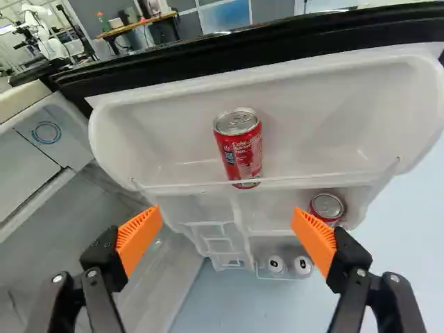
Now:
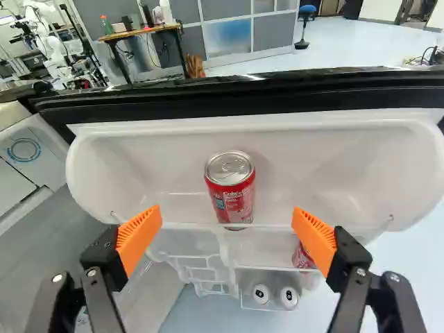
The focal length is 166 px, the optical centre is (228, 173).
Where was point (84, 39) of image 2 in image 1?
[84, 39]
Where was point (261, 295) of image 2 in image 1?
[275, 265]
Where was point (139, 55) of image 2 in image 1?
[138, 48]
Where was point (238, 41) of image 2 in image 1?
[236, 22]
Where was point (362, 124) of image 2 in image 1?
[363, 64]
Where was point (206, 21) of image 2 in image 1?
[202, 5]
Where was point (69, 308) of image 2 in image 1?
on the gripper
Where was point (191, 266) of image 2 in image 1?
[208, 237]
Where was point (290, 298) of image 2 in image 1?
[304, 266]
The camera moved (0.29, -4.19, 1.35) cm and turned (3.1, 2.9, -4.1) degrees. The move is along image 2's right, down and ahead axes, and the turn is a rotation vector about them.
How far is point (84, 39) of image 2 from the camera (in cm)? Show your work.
Match in image 1: (84, 39)
Lens distortion: too large to triangulate
Depth by eye: about 216.9 cm
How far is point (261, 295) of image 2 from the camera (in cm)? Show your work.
Match in image 1: (275, 265)
Lens distortion: small
Corrected for the turn = (275, 265) rotated by (-3.1, -2.9, 4.1) degrees = (260, 279)
Shift in y = 279 - 295 = -16 px
Pixels from centre = 279 - 173 = 106 px
Depth = (focal length * move down - pixels from centre * move ahead) / shift = (166 * (-4.19) - 106 * 1.35) / (-16) = (-695.54 - 143.1) / (-16) = -838.64 / (-16) = 52.4 cm
